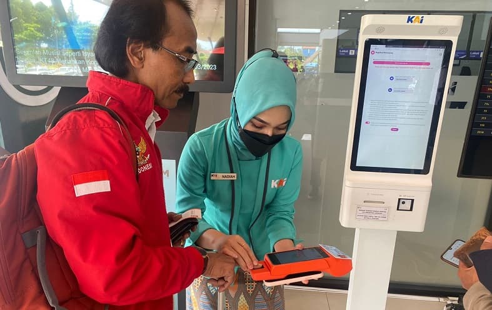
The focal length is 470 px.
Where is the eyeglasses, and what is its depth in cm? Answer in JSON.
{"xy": [181, 58], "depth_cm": 113.3}
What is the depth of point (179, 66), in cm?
113.8
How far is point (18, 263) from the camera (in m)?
0.97
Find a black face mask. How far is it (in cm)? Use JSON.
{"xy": [259, 141], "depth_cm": 149.4}
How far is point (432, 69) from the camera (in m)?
1.20
